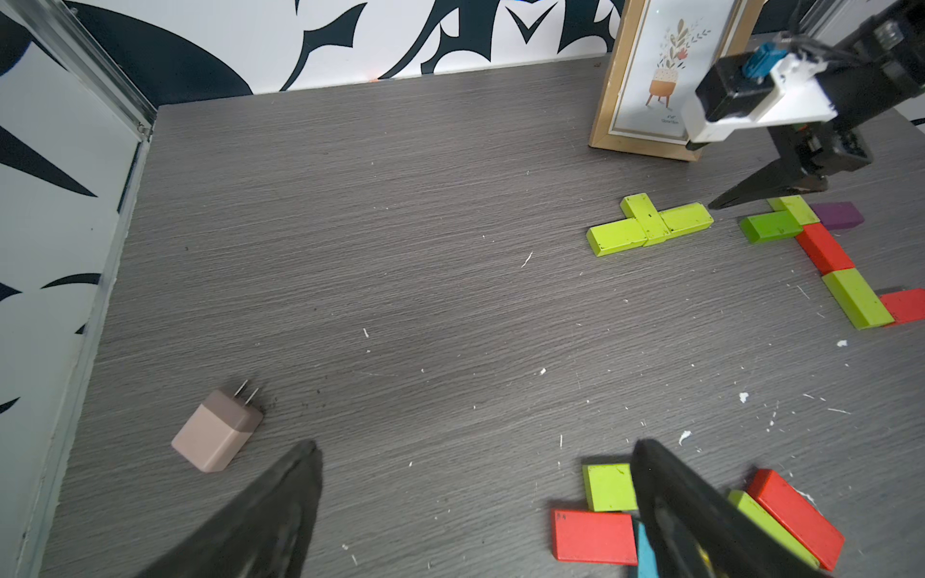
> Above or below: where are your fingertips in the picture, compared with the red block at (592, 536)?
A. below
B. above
B
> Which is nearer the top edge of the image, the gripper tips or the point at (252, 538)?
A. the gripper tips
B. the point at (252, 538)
A
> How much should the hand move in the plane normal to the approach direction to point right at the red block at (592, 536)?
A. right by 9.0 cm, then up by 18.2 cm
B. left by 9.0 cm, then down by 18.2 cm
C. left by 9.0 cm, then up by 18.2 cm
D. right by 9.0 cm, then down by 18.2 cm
D
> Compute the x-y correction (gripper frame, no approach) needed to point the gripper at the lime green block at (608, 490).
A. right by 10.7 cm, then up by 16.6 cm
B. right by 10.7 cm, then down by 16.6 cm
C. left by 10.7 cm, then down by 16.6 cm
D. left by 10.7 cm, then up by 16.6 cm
B
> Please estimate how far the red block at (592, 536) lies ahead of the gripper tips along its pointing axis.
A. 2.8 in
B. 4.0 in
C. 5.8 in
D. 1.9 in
A
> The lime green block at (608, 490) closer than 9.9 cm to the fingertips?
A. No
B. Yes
A
